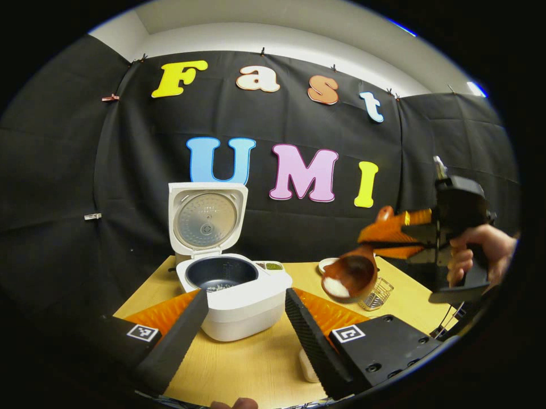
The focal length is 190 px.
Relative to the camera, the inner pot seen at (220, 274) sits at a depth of 543 millimeters.
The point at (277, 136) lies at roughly 825 millimeters from the camera.
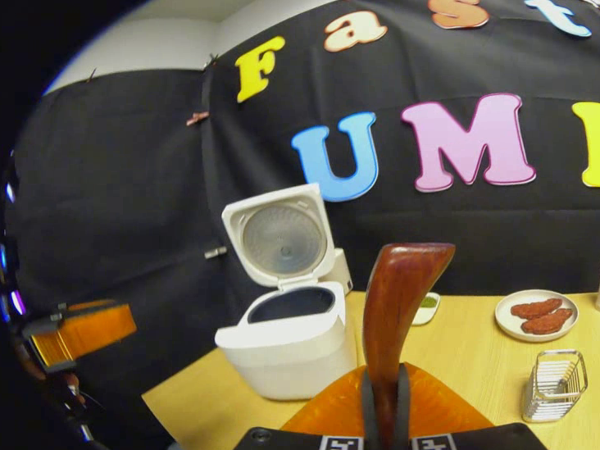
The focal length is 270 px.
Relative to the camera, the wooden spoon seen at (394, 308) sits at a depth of 93 millimeters.
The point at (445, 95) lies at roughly 608 millimeters from the camera.
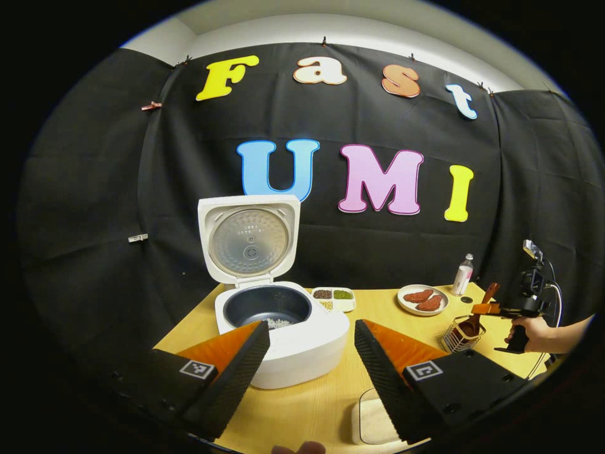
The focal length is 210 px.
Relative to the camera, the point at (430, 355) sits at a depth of 71 millimeters.
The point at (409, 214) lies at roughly 747 millimeters from the camera.
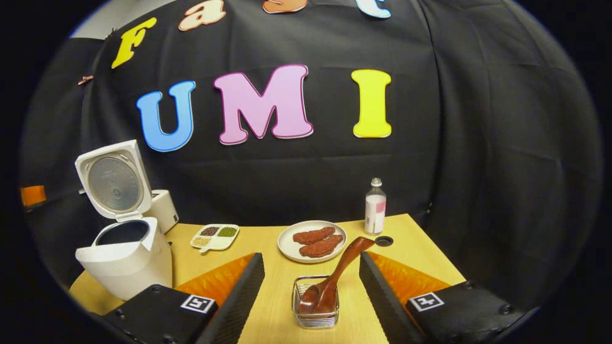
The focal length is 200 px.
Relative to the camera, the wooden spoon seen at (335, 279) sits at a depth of 273 millimeters.
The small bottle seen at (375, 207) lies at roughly 518 millimeters from the camera.
